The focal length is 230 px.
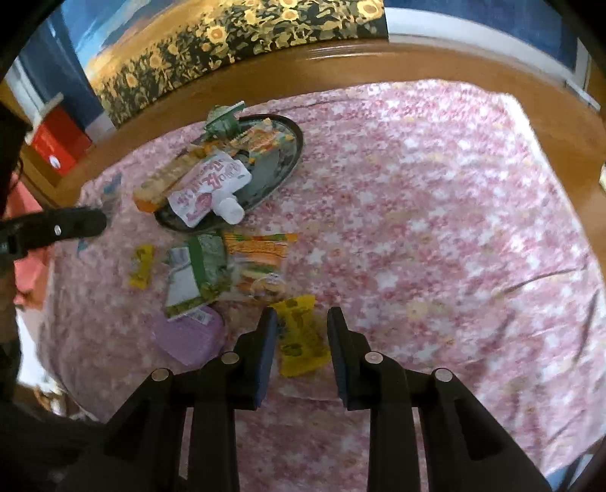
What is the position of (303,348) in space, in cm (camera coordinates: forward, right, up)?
(12.2, 0.0, -5.3)

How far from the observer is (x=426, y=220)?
145 mm

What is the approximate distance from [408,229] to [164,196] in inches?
8.74

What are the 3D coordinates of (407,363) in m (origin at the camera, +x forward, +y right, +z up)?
(0.107, 0.056, -0.060)

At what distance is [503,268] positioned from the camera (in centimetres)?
11.2

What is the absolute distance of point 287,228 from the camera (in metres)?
0.172

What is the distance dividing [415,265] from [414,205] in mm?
49

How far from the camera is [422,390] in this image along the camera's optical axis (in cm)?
6.2

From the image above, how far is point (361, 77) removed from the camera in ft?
0.692

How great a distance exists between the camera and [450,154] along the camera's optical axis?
0.171m

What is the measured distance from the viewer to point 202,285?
13.8 centimetres

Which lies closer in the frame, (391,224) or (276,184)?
(391,224)

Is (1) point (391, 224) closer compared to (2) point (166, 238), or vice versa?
(1) point (391, 224)

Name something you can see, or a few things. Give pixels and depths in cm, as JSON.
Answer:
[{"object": "yellow packet", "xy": [300, 337], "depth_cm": 12.4}, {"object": "orange-striped packet", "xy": [259, 265], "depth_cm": 14.1}, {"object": "lilac pouch", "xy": [189, 337], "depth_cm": 13.3}, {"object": "small yellow sweet", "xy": [141, 265], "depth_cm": 18.4}]

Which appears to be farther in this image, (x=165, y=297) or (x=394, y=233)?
(x=165, y=297)

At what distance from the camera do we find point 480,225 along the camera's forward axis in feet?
0.428

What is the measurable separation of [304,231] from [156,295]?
0.139 metres

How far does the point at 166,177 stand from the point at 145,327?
0.495 ft
